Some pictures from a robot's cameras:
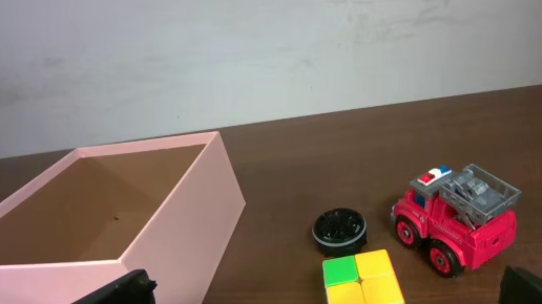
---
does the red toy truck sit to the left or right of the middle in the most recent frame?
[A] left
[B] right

[B]

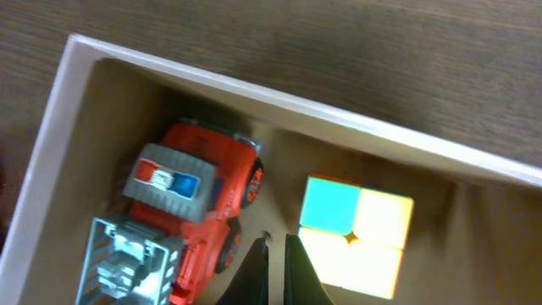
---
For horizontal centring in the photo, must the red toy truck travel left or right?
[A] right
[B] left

[A]

